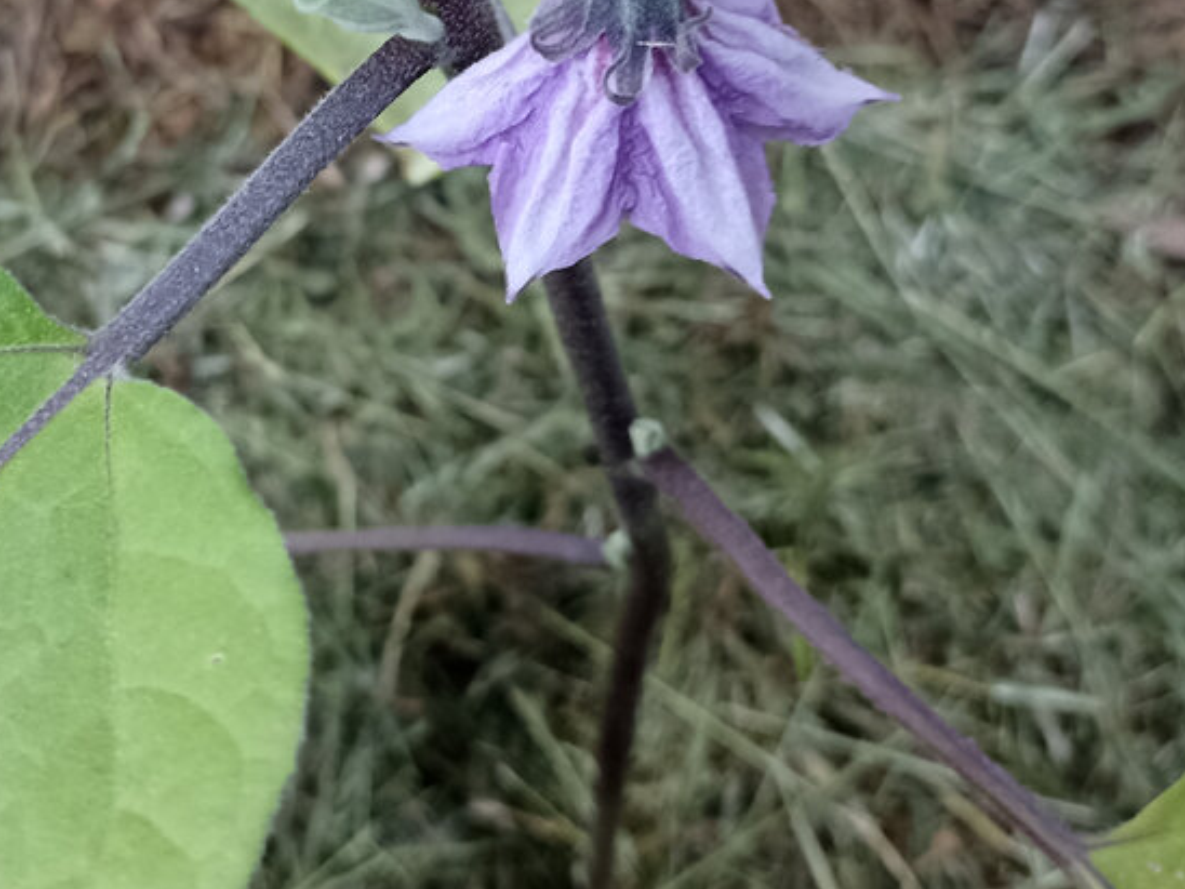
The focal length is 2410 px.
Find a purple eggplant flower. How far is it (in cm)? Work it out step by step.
Position in the image: (638, 130)
Endpoints: (394, 141), (887, 94)
Size in the image = sqrt((887 - 394)**2 + (141 - 94)**2) = 495 px
True size ~ 4.6 cm
Depth = focal length * true size / size in the image = 2410 * 4.6 / 495 = 22.4 cm
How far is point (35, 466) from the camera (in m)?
0.241
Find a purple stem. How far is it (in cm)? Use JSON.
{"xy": [645, 561], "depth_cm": 33.6}
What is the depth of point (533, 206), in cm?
22.3
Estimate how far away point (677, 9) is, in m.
0.214
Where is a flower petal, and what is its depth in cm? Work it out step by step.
Position in the image: (561, 178)
Endpoints: (515, 295), (593, 59)
Size in the image = sqrt((593 - 515)**2 + (295 - 59)**2) = 249 px
True size ~ 2.3 cm
Depth = focal length * true size / size in the image = 2410 * 2.3 / 249 = 22.3 cm
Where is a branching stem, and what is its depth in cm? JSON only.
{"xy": [863, 665], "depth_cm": 27.5}
